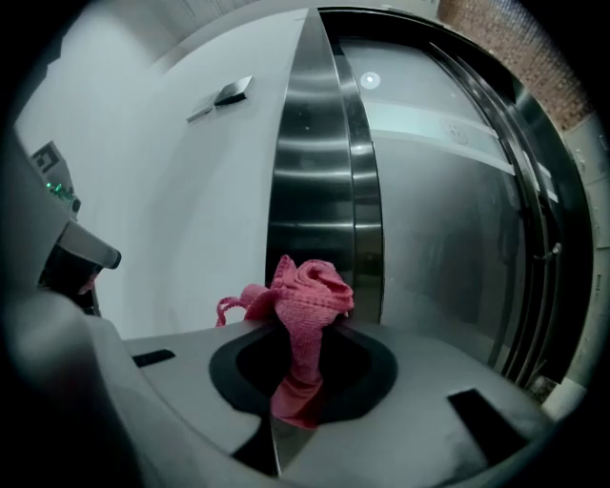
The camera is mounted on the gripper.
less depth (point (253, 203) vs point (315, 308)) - point (315, 308)
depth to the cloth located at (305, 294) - 84 millimeters
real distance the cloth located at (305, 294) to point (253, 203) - 144 millimeters
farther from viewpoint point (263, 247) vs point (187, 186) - point (187, 186)
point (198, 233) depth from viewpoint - 192 millimeters
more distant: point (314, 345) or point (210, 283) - point (210, 283)
